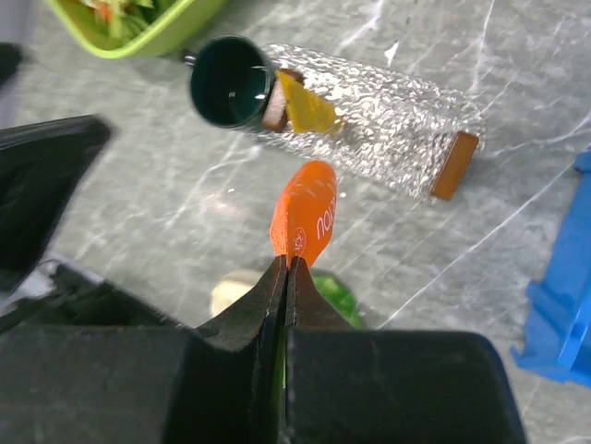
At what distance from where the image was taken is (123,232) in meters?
0.52

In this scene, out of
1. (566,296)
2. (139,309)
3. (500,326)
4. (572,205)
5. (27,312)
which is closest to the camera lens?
(566,296)

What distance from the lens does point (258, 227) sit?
45.8 cm

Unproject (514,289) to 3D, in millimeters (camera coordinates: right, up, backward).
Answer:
(226, -74, -383)

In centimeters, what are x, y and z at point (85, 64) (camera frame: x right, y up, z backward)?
(-30.4, 21.8, -50.3)

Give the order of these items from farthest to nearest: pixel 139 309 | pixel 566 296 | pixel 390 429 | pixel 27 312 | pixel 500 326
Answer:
pixel 139 309 → pixel 27 312 → pixel 500 326 → pixel 566 296 → pixel 390 429

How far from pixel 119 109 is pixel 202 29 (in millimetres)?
161

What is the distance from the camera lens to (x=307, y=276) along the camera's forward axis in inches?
4.67

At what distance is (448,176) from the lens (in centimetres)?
31.2

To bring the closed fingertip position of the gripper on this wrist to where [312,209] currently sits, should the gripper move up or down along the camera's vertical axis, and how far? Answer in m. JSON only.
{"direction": "up", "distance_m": 0.024}

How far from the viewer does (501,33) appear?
0.36 metres

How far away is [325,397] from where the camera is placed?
3.0cm

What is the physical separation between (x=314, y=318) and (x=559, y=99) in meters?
0.39

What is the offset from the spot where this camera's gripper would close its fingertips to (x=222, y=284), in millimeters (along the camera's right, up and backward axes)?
(-84, -53, -254)

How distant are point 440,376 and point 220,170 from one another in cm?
45.4

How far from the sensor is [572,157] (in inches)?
13.97

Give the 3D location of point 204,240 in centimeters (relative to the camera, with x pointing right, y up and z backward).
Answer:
(-13.0, -2.8, -48.2)

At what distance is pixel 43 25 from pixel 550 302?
2.349 feet

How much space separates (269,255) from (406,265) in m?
0.17

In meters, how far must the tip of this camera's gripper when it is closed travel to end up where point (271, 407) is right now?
0.08

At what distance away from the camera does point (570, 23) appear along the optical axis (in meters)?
0.34

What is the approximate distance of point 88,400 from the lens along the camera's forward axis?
3.0cm

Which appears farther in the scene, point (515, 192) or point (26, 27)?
point (26, 27)

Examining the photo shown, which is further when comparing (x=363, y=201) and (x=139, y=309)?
(x=139, y=309)

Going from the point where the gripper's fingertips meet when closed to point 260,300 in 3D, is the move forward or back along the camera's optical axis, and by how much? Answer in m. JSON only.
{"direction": "back", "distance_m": 0.053}

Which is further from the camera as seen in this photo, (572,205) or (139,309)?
(139,309)

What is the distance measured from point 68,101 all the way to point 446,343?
0.63 meters
